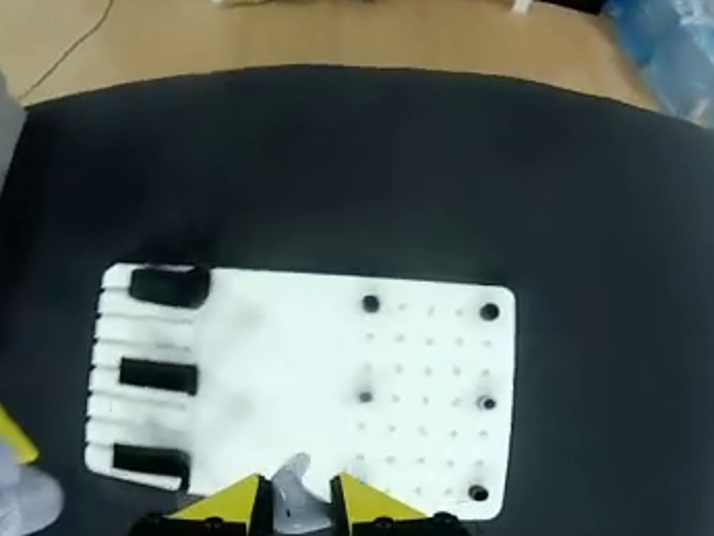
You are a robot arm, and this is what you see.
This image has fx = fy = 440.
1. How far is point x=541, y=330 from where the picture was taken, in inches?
about 11.4 in
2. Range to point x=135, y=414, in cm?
about 26.5 cm
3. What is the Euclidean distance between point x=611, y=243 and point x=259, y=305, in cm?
about 27.4 cm
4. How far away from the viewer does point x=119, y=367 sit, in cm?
about 25.4 cm
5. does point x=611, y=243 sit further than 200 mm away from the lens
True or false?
true
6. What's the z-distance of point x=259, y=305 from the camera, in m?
about 0.288 m
